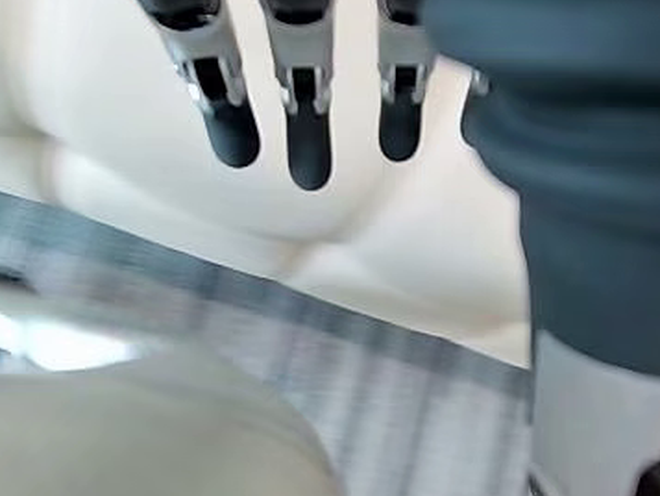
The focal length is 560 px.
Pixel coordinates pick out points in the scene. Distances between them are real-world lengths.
### What distance separates the point at (581,446) from the point at (659,489)?
around 11 millimeters

### For the log: distance between the point at (529,189) and the point at (592,491)?
around 44 millimeters

### the depth at the point at (224,415)?
around 146 millimeters

### Could you estimate how far the point at (659,489) is from the camera?
around 71 millimeters

### Quick sanity check: the point at (581,446) more than 110 millimeters out from the camera?
no

### If I drew a straight line from the point at (117,454) to the point at (607,461), how long would it be?
around 97 millimeters

### What depth would a depth sensor at the camera report for the point at (117,454)?
around 122 millimeters

